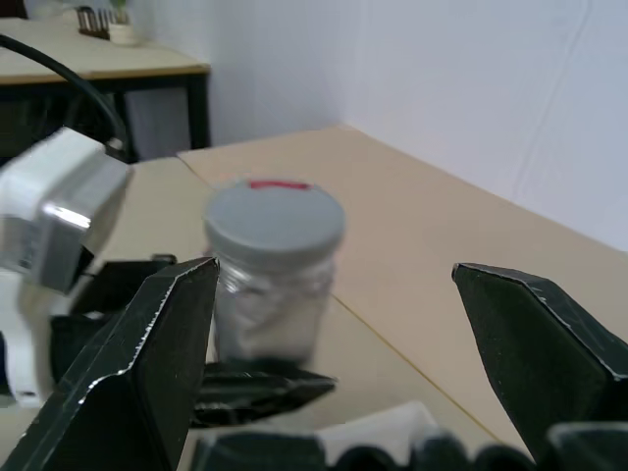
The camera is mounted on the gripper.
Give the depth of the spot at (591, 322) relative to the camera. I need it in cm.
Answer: Looks like 7 cm.
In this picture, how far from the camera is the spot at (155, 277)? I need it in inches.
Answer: I'd estimate 3 in.
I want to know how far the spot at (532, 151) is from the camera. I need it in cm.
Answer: Close to 60 cm.
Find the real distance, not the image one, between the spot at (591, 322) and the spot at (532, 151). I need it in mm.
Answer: About 631 mm apart.
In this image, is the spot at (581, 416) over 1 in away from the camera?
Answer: Yes
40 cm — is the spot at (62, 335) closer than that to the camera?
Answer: Yes
